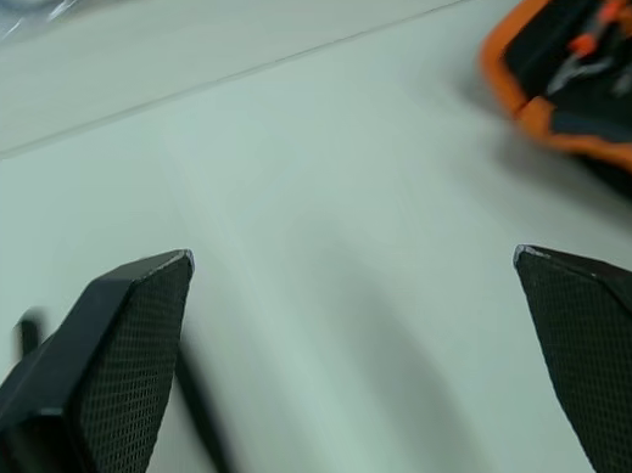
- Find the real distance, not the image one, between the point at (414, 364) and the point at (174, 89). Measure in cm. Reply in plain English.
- The direct distance between the point at (414, 364) and the point at (174, 89) works out to 19.3cm.
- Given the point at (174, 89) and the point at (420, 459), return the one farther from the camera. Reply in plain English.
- As for the point at (174, 89) and the point at (420, 459), the farther away is the point at (174, 89).
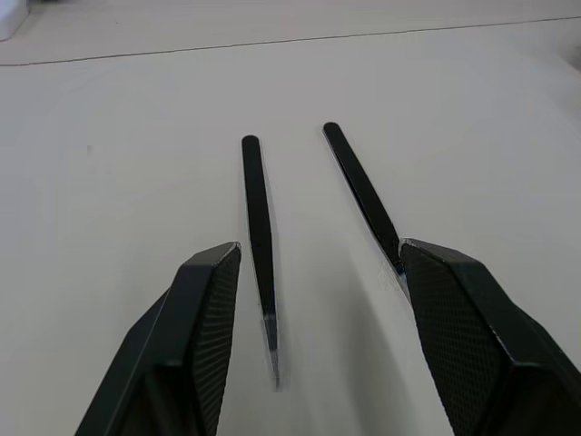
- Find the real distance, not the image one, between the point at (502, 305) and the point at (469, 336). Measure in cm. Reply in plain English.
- The direct distance between the point at (502, 305) and the point at (469, 336) works out to 0.8cm.
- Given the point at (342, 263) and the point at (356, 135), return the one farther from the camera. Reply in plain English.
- As for the point at (342, 263) and the point at (356, 135), the farther away is the point at (356, 135).
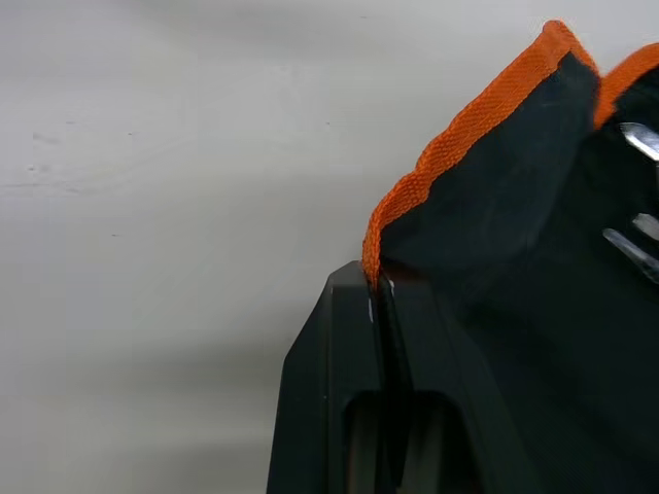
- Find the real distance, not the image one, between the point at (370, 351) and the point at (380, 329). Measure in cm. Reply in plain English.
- The direct distance between the point at (370, 351) and the point at (380, 329) works out to 1.0cm.
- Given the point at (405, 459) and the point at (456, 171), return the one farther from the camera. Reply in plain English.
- As for the point at (405, 459) and the point at (456, 171), the farther away is the point at (456, 171).
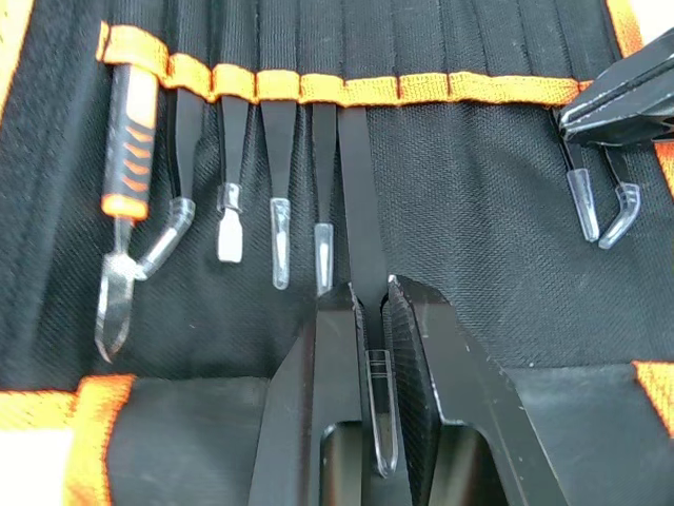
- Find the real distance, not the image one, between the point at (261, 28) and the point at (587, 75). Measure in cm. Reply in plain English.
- The direct distance between the point at (261, 28) and the point at (587, 75) works out to 11.5cm.
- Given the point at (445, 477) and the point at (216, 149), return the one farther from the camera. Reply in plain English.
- As for the point at (445, 477) and the point at (216, 149), the farther away is the point at (216, 149).
